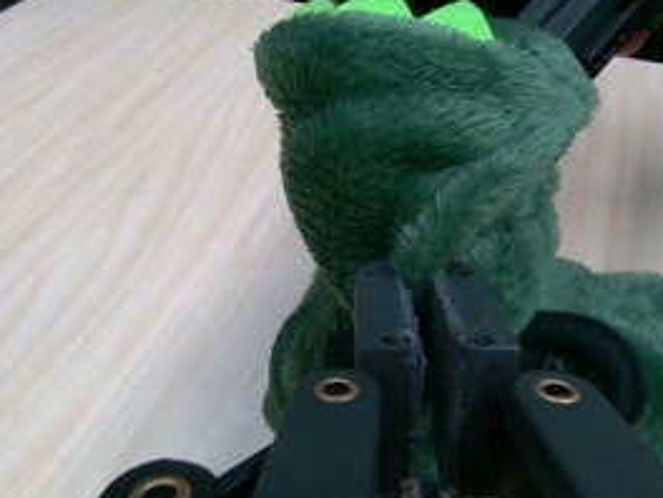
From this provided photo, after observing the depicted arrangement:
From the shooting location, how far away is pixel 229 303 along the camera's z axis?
243 millimetres

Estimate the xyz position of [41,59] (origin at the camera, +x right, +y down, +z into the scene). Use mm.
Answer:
(-203, -133, 398)

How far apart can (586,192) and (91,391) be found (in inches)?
9.98

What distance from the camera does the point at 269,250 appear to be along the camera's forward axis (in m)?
0.264

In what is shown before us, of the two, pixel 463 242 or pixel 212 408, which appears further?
pixel 212 408

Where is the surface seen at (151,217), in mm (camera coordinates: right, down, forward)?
(-90, -16, 282)

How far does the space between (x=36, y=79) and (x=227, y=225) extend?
20.6 cm

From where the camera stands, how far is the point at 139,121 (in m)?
0.340

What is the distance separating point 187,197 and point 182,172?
2.1 centimetres

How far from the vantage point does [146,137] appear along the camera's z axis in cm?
32.9

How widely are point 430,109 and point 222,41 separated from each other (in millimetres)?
348

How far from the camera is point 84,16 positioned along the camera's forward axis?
1.450ft

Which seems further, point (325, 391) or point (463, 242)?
point (463, 242)

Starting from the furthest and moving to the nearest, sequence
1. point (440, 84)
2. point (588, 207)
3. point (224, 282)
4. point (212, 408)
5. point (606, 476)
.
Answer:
point (588, 207)
point (224, 282)
point (212, 408)
point (440, 84)
point (606, 476)

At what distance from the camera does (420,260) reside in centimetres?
9.7

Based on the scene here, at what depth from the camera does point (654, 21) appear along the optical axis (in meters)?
0.154

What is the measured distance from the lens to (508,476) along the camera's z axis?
0.071m

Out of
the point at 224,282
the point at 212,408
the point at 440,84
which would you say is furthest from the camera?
the point at 224,282

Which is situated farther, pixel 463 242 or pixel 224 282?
pixel 224 282

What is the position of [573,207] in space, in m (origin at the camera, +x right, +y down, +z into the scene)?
(0.125, -0.021, 0.275)

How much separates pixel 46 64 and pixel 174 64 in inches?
3.57

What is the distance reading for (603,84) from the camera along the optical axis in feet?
1.152
